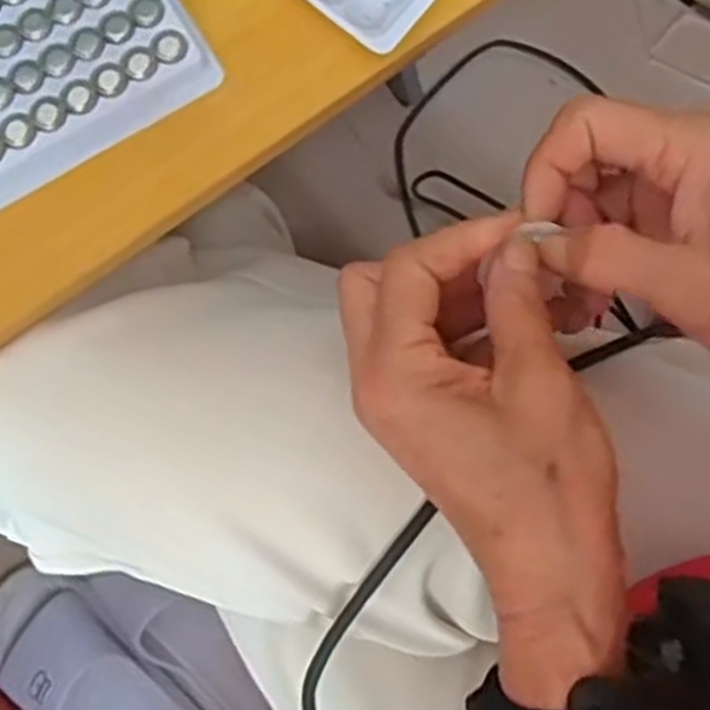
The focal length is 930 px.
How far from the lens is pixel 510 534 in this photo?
25.9cm

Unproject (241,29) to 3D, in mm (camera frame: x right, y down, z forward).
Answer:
(-40, -115, 315)

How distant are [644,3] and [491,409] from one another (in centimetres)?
72.1

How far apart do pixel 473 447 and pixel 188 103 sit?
15.0cm

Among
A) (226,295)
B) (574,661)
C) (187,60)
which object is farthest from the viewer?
(226,295)

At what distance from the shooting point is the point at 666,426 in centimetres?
35.4

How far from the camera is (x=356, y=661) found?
0.36m

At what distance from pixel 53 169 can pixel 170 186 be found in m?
0.04

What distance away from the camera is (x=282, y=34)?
0.32m

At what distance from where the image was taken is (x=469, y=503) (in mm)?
265

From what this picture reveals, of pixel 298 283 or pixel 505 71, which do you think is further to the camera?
pixel 505 71

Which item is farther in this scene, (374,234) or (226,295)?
(374,234)

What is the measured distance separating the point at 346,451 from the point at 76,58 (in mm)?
162

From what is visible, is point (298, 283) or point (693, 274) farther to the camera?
point (298, 283)

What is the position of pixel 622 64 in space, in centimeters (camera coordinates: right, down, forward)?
(24.7, -27.0, 85.2)

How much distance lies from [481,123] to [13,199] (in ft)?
1.97

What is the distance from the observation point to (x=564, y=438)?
0.26 metres

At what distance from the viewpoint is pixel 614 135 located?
0.28 metres

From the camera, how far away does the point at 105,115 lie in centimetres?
29.9

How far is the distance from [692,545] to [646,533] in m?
0.02

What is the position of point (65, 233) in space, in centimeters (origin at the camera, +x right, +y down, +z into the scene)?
(-9.7, -4.1, 30.2)

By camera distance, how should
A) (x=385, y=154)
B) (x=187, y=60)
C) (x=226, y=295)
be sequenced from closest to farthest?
(x=187, y=60) < (x=226, y=295) < (x=385, y=154)

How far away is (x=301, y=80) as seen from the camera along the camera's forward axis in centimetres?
31.3
